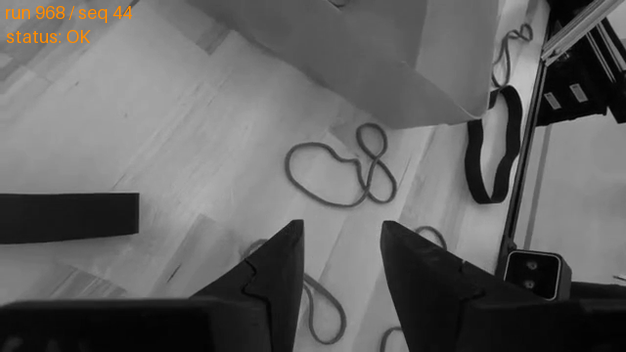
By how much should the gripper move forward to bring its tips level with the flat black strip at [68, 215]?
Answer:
0.017 metres.
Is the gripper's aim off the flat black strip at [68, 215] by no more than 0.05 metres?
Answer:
No.
